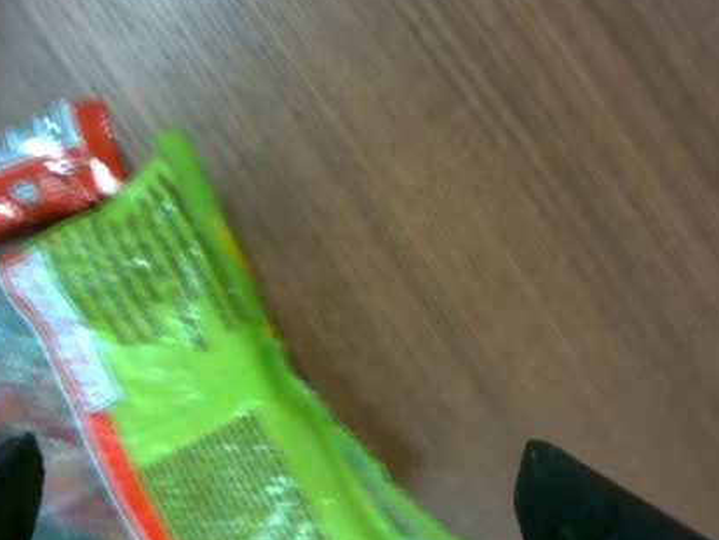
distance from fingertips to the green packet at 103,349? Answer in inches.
Looks like 3.3 in.
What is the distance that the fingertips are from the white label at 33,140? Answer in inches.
Around 5.3 in, I'd say.
